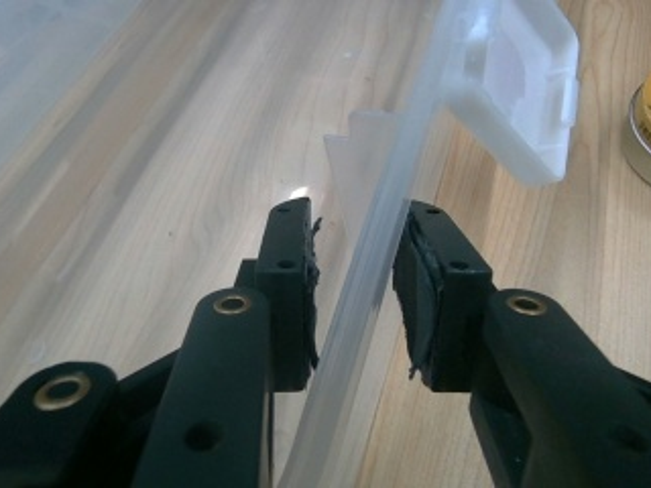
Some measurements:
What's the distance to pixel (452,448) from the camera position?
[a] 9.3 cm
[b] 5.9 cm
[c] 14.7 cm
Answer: c
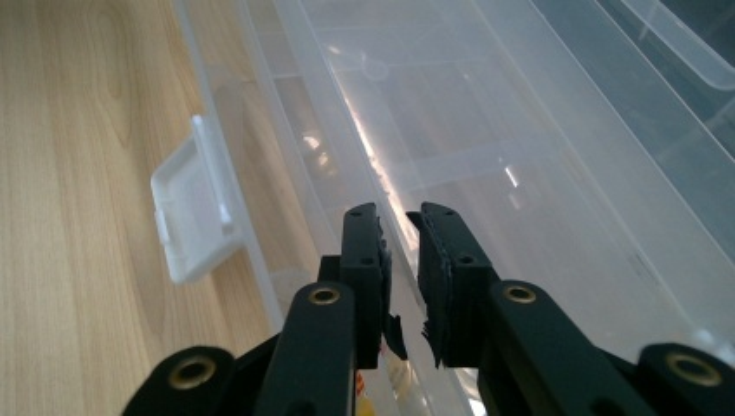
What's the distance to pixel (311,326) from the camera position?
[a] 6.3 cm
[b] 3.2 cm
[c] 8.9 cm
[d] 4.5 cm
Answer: a
